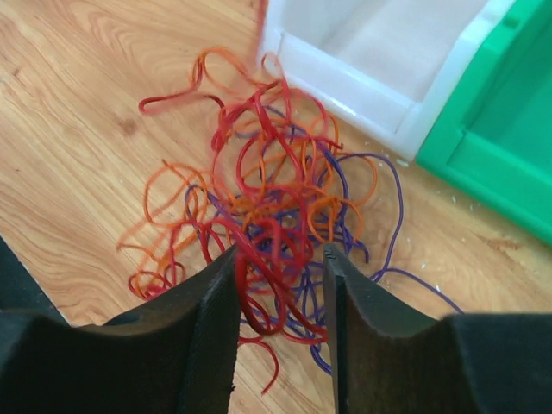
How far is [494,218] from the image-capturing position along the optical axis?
0.21m

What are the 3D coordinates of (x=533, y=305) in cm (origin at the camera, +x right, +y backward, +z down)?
(13.7, -18.7, 5.2)

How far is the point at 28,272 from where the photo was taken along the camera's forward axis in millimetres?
257

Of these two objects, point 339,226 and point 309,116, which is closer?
point 339,226

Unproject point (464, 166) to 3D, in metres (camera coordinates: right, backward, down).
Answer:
(0.096, -0.183, -0.021)

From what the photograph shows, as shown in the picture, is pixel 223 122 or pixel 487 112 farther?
pixel 223 122

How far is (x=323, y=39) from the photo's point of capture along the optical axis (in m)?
0.27

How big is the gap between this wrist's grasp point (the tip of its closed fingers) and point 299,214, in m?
0.06

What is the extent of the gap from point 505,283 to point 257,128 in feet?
0.59

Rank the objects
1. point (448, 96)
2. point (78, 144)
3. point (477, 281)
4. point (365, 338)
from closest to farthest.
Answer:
point (365, 338) < point (448, 96) < point (477, 281) < point (78, 144)

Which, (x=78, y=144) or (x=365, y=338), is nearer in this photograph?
(x=365, y=338)

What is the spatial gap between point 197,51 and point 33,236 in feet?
0.59

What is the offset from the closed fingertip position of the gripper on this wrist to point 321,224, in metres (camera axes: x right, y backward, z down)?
(0.022, -0.058, -0.009)

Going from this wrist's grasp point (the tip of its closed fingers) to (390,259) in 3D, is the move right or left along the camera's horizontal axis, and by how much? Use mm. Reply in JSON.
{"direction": "right", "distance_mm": 62}

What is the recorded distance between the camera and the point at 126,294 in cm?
23.5

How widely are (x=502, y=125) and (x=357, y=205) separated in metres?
0.10

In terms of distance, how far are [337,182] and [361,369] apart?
16.6 cm

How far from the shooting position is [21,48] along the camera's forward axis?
0.33m

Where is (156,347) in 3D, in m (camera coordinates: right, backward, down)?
(-0.020, -0.064, 0.024)

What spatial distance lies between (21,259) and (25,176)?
0.06 m

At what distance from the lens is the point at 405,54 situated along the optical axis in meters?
0.26

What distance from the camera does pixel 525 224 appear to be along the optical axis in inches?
6.89

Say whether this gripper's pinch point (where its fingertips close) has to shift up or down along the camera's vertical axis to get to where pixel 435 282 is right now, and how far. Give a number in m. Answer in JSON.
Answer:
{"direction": "down", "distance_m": 0.023}

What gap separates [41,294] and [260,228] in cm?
15.8

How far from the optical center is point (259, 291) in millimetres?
207

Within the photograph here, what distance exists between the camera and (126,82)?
29.7cm

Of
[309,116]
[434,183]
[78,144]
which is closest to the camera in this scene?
[434,183]
